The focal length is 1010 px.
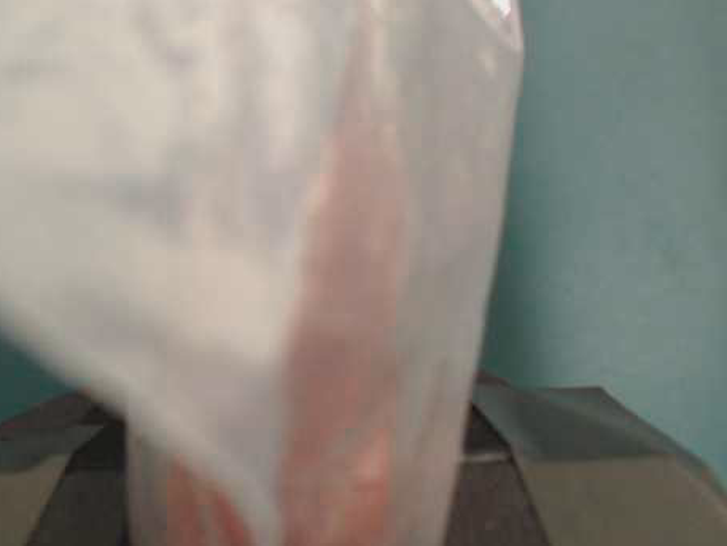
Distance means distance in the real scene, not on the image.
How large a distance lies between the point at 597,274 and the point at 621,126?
0.085 ft

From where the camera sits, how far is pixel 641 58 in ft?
0.557

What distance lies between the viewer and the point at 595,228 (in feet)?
0.525

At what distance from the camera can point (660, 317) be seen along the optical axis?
0.155 meters

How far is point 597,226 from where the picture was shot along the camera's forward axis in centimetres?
16.0

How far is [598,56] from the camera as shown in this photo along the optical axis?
169mm

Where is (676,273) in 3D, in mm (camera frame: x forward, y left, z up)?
(158, -48, 0)

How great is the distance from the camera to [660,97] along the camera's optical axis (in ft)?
0.550

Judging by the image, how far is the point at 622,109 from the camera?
0.167m

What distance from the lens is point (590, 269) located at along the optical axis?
0.158 metres

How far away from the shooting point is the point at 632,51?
0.170 m

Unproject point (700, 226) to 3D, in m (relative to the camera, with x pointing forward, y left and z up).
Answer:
(0.161, -0.053, 0.007)

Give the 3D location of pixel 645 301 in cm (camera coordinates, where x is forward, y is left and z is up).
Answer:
(15.6, -4.3, -0.4)

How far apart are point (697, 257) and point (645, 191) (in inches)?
0.52
